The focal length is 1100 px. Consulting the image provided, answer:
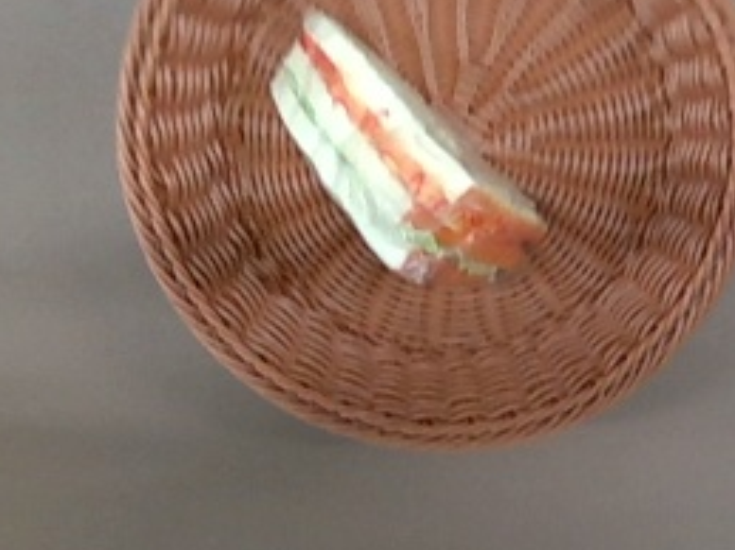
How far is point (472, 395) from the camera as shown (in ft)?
1.802

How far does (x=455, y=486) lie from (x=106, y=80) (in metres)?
0.279

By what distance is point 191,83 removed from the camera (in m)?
0.539

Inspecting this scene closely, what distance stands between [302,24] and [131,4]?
8.6cm

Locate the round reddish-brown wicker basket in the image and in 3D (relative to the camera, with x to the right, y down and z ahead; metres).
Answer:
(202, 225), at (-0.078, -0.024, 0.552)

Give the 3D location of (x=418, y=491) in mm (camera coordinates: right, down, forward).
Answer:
(30, 121, 611)

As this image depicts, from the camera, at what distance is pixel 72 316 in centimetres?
60.5

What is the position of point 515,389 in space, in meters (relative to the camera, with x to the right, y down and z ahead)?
(0.075, 0.058, 0.546)

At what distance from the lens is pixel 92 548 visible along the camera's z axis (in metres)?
0.640

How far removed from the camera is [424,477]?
1.996 ft

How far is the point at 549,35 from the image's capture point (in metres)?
0.530

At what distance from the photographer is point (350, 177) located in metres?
0.470

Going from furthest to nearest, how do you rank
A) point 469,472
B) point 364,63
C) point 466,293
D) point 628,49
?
point 469,472 > point 466,293 > point 628,49 > point 364,63

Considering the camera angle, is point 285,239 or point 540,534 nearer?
point 285,239

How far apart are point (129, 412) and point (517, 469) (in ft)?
0.700

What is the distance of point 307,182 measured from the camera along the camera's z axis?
0.560m

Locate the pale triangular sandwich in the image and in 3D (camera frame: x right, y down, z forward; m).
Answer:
(393, 151), at (0.012, -0.051, 0.459)

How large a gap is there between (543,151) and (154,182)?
0.186m

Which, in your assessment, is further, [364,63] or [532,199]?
[532,199]
